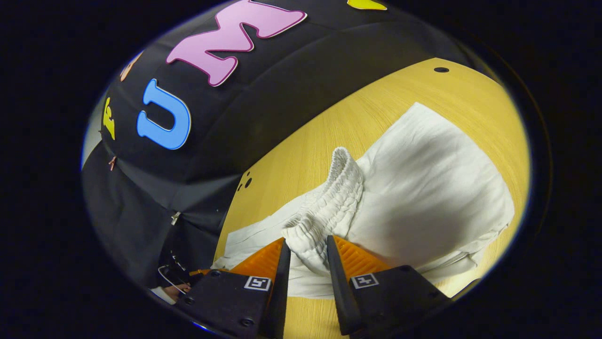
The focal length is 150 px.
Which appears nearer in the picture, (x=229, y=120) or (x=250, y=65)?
(x=250, y=65)

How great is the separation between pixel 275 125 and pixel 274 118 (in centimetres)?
2.5

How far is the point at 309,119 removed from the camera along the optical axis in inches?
17.43

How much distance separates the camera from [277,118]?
1.396 feet

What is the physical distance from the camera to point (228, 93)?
0.326m

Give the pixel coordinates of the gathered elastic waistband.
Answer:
(336, 197)

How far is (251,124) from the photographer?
42.6 cm

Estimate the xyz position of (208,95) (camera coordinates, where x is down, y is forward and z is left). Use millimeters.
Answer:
(-253, 313, 269)

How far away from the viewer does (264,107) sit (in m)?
0.385

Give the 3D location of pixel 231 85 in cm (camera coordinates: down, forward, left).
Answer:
(-26.9, 30.9, 19.1)

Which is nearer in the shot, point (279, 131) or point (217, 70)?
point (217, 70)

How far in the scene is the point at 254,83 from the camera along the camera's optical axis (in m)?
0.317

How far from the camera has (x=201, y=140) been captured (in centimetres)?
43.0

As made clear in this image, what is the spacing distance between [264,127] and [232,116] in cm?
11.0

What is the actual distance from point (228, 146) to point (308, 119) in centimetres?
29.0

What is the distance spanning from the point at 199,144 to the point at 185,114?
14.0 centimetres

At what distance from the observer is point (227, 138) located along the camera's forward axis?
1.479 feet
